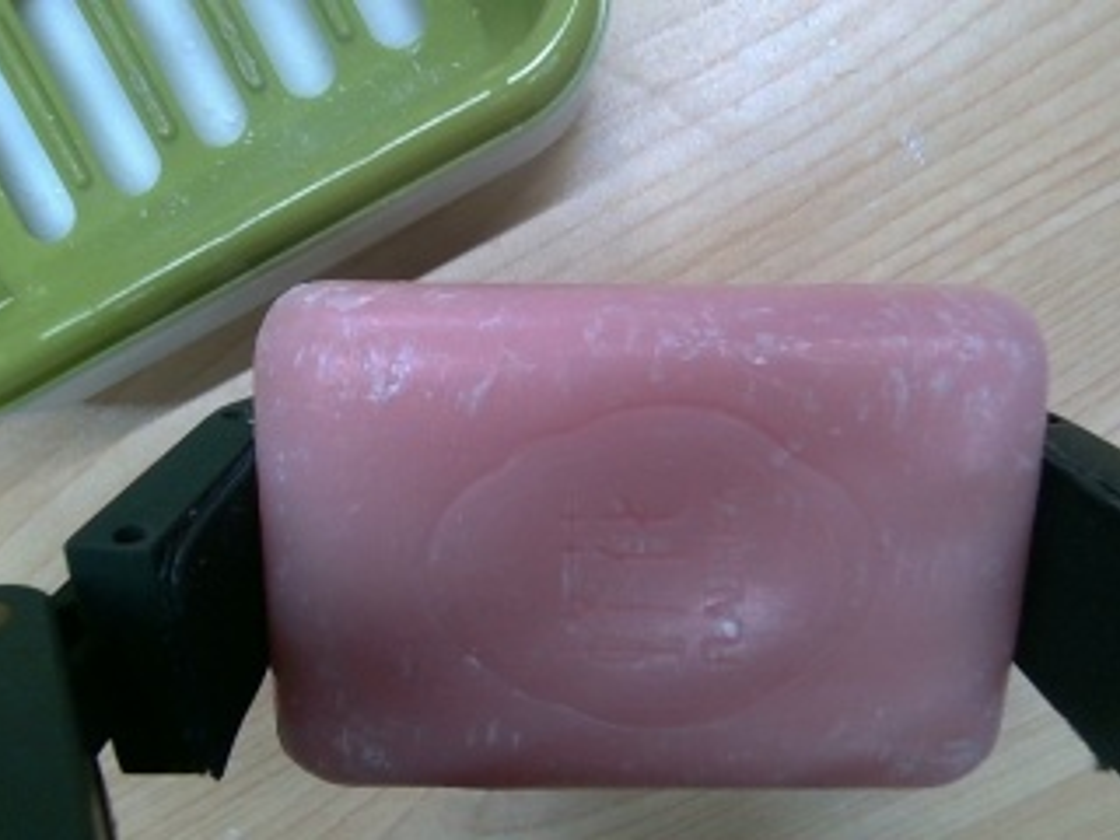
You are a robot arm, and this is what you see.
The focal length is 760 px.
- To reach the pink soap bar, which vertical direction in the picture must the green soap dish at <96, 166> travel?
= down
- hey, quick one: which side does the green soap dish at <96, 166> need to scoot toward to be centred horizontally in the picture?
= right
- Suppose the green soap dish at <96, 166> doesn't move. Would the pink soap bar have to travel farther from the camera or closer to the camera to reach it?
= farther
